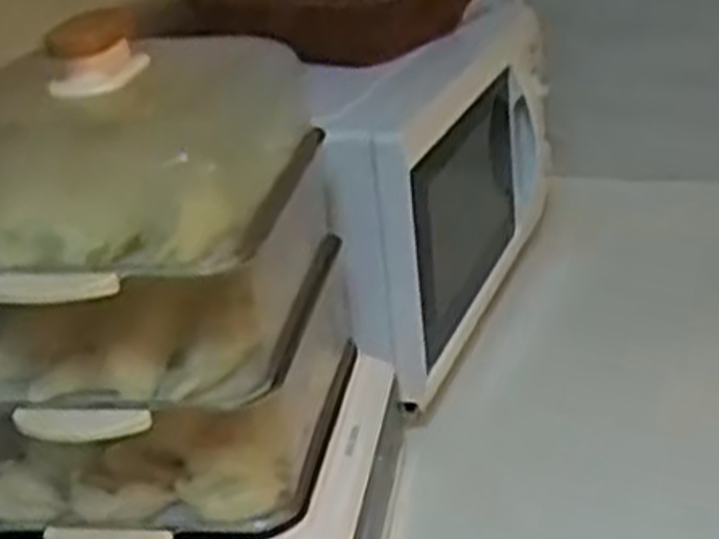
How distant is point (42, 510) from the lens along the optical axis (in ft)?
2.360

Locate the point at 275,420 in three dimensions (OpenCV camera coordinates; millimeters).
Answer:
(-56, 102, 768)

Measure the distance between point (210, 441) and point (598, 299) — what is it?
73.2 cm

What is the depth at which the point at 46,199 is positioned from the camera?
2.142 ft

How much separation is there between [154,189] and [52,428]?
0.490ft

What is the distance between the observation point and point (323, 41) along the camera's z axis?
1.067 meters

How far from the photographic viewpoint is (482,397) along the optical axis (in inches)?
54.93

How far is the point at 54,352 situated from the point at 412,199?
33.7 cm

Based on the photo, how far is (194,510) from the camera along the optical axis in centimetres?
71.4

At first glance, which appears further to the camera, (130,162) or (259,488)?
(259,488)

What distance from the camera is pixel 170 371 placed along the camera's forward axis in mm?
696

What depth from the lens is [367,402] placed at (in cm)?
89.3

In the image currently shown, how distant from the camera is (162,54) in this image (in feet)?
2.632

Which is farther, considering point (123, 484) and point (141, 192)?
point (123, 484)

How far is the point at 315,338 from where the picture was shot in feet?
3.014

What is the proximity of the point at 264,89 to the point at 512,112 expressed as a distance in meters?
0.443

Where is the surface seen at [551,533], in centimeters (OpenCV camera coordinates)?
(26.8, 36.9, 156.3)

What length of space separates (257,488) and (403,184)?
11.35 inches

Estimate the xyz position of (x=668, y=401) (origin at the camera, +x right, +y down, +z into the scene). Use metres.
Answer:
(0.413, 0.176, 1.492)

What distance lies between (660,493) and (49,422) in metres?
1.116
